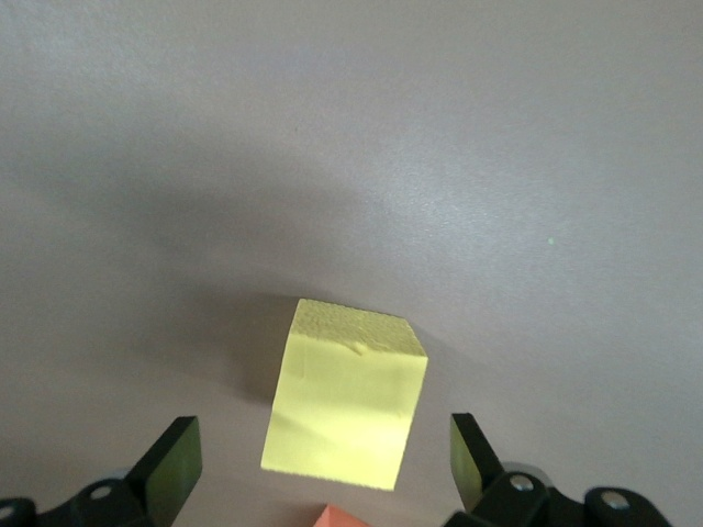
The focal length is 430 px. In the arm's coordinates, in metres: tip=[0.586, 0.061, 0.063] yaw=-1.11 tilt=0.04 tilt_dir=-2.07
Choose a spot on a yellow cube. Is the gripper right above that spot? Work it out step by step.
Yellow cube: at (355, 362)
Where the gripper would land: (326, 408)
Gap right in the picture ~ 0.012 m
Gap up in the picture ~ 0.019 m
Picture right, in the arm's axes = (cos(yaw), sin(yaw)) = (cos(-1.11), sin(-1.11)) = (0.445, -0.896)
Picture up, in the arm's axes = (-sin(yaw), cos(yaw)) = (0.896, 0.445)
Move = gap right * picture right + gap up * picture up = 0.012 * (0.445, -0.896) + 0.019 * (0.896, 0.445) = (0.022, -0.002) m
Target = tip + move = (0.586, 0.061) + (0.022, -0.002) = (0.608, 0.059) m
Distance to move = sqrt(0.022**2 + (-0.002)**2) = 0.022 m
Lined up (within 0.02 m)? 0.022 >= 0.02, so no
